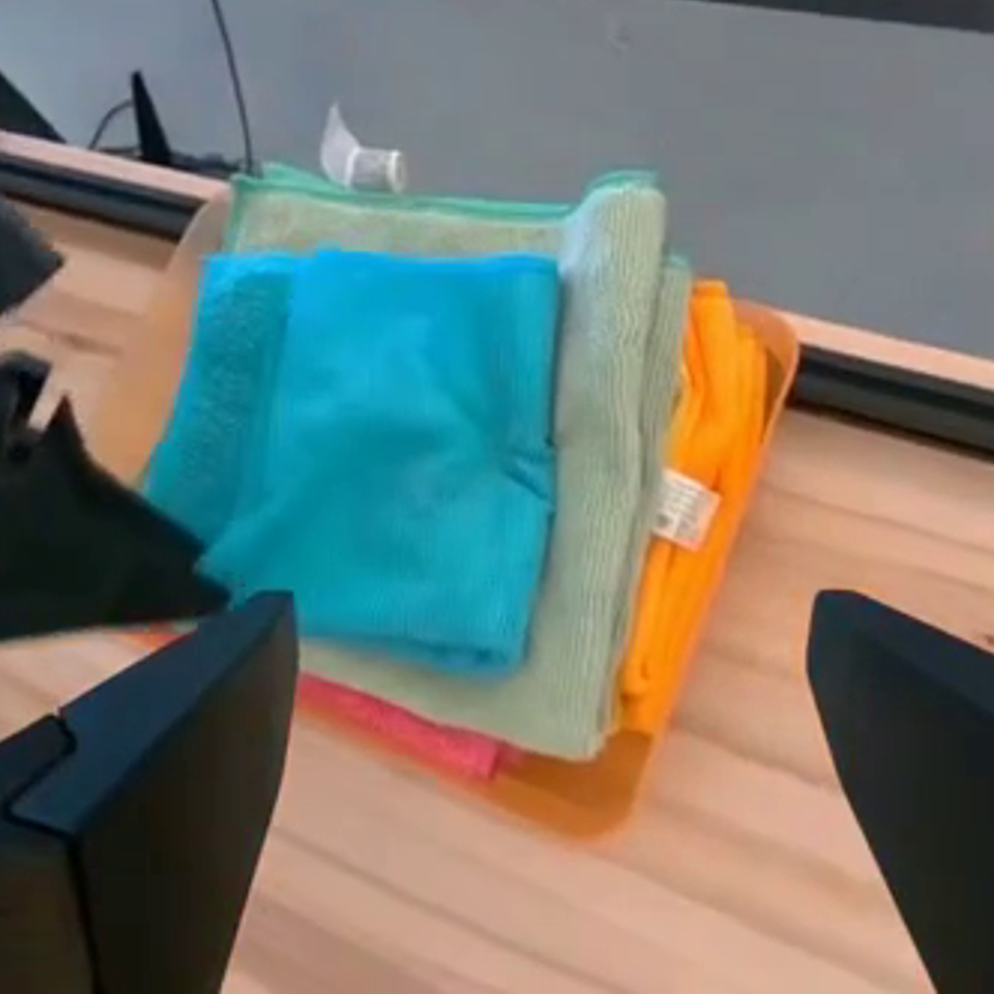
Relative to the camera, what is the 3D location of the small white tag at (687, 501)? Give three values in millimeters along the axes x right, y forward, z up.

(68, 321, -14)

